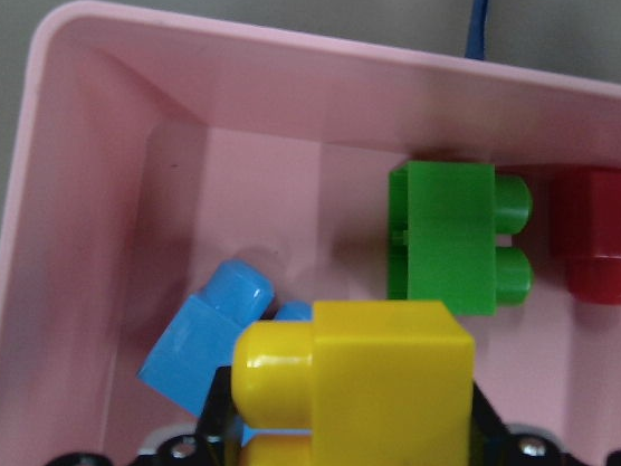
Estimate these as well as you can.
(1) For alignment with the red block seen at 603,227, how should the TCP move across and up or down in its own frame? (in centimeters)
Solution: You'd move 11.4 cm right and 4.0 cm up.
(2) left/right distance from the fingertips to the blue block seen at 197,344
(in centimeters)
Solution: 5.5 cm left.
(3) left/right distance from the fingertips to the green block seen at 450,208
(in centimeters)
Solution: 4.4 cm right.
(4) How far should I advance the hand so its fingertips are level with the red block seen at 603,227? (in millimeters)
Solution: I'd say 64 mm.
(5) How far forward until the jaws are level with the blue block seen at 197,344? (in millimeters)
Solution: Looks like 38 mm.
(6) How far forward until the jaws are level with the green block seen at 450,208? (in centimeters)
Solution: Approximately 5.1 cm.
